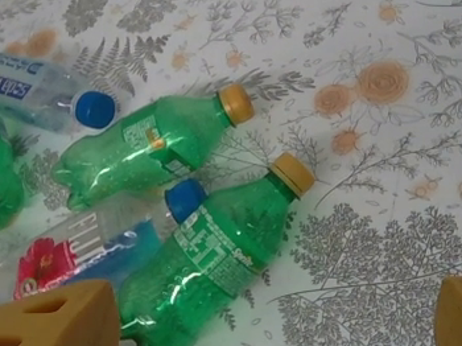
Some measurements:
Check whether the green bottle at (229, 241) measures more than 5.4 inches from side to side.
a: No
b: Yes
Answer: a: No
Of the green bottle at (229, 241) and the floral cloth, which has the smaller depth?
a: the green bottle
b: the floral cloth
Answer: a: the green bottle
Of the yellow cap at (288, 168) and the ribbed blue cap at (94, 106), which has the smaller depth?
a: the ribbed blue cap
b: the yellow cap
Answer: b: the yellow cap
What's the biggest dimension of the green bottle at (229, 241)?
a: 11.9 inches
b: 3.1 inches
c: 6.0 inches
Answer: c: 6.0 inches
